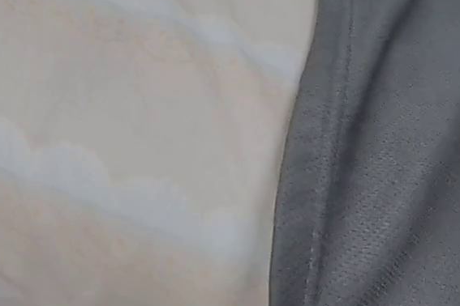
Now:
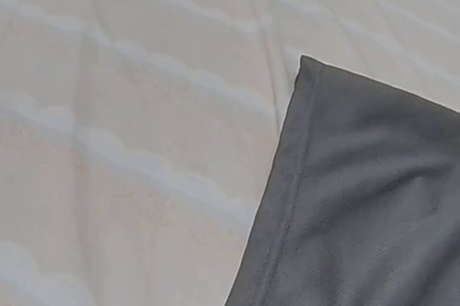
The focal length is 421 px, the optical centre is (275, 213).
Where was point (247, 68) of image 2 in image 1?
out of view
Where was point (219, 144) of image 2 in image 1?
out of view
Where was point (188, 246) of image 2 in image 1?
out of view
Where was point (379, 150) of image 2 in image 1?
out of view
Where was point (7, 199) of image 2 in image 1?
out of view
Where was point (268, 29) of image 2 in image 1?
out of view
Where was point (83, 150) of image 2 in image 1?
out of view
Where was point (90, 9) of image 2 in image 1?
out of view
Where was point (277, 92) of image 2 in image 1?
out of view
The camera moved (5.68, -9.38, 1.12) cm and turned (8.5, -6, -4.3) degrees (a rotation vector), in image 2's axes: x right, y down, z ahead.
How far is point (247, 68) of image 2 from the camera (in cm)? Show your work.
In image 1: out of view, so can't triangulate
Depth ≈ 26.4 cm
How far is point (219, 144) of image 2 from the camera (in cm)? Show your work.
In image 1: out of view, so can't triangulate
Depth ≈ 22.2 cm
